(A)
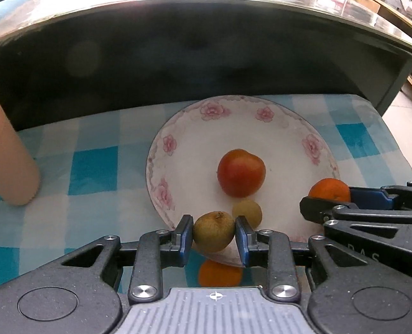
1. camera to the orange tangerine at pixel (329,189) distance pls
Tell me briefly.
Approximately 16.3 cm.
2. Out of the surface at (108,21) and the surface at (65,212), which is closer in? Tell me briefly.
The surface at (108,21) is closer to the camera.
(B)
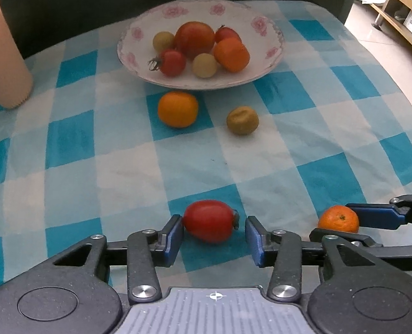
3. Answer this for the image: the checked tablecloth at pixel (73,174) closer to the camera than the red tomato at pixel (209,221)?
Nope
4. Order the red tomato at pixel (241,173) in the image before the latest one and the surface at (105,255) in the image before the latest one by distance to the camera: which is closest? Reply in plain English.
The surface at (105,255) in the image before the latest one, it seems.
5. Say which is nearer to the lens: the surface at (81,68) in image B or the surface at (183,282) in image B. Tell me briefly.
The surface at (183,282) in image B, it seems.
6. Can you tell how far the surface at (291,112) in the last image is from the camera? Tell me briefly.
Depth: 21.8 cm.
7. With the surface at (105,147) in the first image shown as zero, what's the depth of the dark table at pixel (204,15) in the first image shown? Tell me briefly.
Depth difference is -6.3 cm.
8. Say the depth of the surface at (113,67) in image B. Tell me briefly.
Somewhere near 24.6 cm.
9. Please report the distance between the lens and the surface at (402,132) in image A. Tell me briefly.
Depth: 74.8 cm.
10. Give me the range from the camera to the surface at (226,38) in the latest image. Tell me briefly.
22.7 cm.
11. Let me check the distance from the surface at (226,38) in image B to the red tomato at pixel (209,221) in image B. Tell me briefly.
Approximately 19.2 cm.
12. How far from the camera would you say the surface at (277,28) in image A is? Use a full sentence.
The surface at (277,28) in image A sits about 20.7 cm away.
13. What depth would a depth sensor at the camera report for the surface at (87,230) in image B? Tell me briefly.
16.6 cm, roughly.
